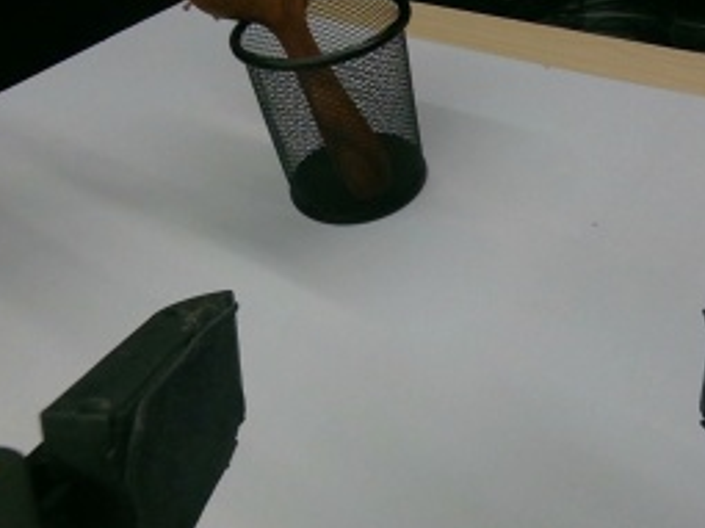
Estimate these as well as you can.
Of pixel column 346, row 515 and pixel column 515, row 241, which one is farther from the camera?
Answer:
pixel column 515, row 241
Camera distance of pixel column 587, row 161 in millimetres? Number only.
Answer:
336
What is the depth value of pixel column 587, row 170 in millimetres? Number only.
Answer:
331
